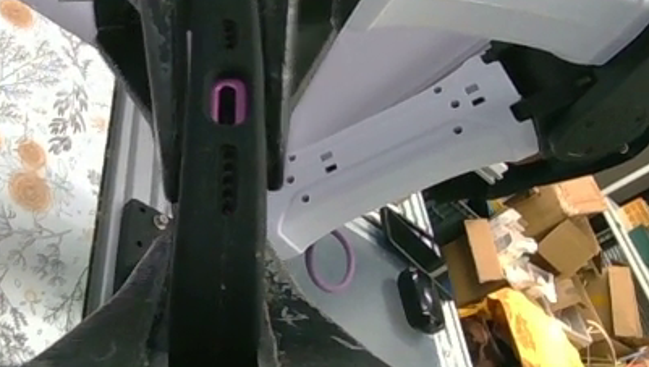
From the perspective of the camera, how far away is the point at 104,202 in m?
0.607

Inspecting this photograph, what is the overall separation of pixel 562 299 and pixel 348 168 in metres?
3.104

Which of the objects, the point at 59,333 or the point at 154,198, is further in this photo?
the point at 154,198

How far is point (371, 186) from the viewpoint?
0.478 m

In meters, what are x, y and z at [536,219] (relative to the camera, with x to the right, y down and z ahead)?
(0.966, 0.163, 3.404)

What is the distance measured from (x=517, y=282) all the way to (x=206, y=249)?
3.081m

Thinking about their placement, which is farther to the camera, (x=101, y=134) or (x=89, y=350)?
(x=101, y=134)

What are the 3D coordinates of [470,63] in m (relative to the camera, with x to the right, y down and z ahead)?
(0.095, -0.080, 0.479)

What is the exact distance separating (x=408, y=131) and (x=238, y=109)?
0.377 meters

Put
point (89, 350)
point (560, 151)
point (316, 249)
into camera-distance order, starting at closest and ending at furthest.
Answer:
point (89, 350), point (560, 151), point (316, 249)

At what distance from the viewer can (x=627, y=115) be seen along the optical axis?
1.467 ft

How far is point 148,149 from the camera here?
0.694 metres

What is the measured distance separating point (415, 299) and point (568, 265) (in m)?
2.703

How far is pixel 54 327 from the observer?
49.6 centimetres

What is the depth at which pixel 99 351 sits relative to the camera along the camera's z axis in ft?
0.269

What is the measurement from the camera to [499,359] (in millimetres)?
2661

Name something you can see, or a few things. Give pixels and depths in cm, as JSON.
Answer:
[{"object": "dark case", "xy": [219, 238], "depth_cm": 9.3}]

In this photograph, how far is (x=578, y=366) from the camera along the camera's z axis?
9.183 ft
